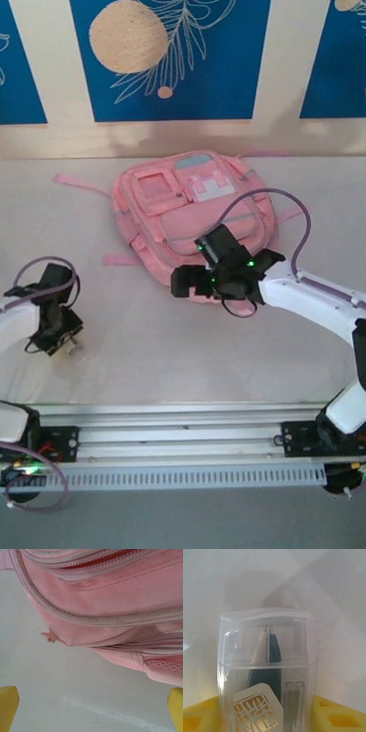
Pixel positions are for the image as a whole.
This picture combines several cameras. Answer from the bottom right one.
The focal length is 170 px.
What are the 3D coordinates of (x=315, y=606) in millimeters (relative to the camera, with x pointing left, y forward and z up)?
(-21, 86, 17)

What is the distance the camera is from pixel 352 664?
0.10m

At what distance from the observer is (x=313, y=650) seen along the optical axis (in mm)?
91

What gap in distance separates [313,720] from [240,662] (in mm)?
41

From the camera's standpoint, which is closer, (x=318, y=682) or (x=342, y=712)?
(x=342, y=712)

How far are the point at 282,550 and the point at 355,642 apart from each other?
0.201ft

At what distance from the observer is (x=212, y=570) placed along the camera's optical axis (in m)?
0.08

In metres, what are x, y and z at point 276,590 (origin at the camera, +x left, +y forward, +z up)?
(-0.001, 0.082, 0.024)

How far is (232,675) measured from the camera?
7.8 cm

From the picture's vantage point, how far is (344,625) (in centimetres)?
9.1

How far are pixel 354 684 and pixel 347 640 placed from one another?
2.8 cm

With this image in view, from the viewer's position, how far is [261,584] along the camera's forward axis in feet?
0.26

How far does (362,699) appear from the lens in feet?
0.34

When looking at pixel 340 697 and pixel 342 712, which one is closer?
pixel 342 712

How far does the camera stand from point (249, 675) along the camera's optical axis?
0.253 ft

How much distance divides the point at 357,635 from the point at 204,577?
0.275ft
